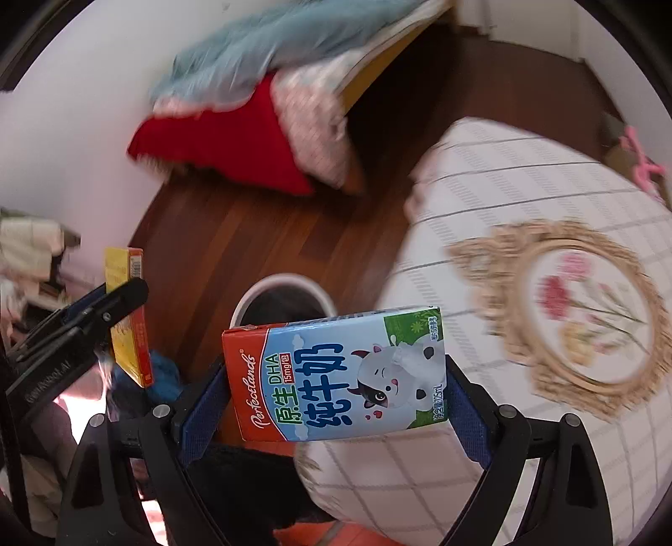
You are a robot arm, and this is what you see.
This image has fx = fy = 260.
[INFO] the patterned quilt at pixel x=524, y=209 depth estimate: 23.9 cm
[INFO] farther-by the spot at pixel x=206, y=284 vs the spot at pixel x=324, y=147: 42.5 cm
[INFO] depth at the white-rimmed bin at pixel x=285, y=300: 59.1 cm
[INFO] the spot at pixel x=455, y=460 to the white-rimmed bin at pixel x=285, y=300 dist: 48.2 cm
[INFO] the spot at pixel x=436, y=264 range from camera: 26.2 cm
